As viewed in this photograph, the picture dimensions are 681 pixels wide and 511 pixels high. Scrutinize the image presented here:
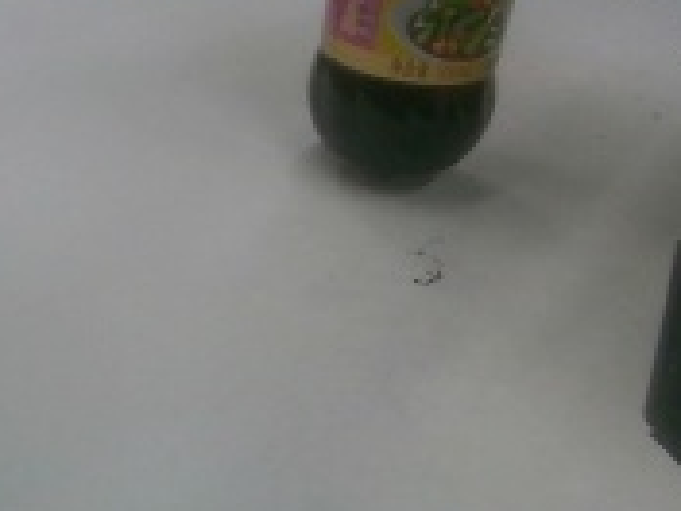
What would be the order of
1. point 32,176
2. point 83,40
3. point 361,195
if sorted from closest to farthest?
point 32,176, point 361,195, point 83,40

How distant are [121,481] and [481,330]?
0.118 metres

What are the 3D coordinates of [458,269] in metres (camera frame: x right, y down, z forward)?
(0.036, 0.004, 0.279)

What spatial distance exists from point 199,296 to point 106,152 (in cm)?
8.7

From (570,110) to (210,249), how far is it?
0.700 ft

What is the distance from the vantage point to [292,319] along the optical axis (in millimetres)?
242

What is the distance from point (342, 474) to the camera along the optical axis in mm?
199

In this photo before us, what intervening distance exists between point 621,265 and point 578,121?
0.376ft

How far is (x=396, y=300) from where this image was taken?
258mm

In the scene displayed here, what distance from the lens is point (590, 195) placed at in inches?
13.31

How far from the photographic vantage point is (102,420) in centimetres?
19.5

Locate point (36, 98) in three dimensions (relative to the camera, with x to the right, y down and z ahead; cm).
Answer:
(-12.2, -6.3, 32.3)

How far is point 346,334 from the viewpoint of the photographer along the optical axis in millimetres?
240

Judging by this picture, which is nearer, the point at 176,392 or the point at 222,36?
the point at 176,392

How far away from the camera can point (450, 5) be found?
26.8cm

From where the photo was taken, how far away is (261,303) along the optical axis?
24.4cm

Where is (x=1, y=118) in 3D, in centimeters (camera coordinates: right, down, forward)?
(-13.0, -5.3, 30.6)

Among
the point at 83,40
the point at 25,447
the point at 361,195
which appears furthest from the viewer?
the point at 83,40

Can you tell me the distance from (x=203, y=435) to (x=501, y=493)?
70mm

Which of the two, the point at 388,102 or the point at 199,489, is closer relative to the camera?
the point at 199,489

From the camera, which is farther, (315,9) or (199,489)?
(315,9)

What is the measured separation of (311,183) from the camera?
30.7 centimetres

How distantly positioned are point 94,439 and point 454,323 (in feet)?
0.368
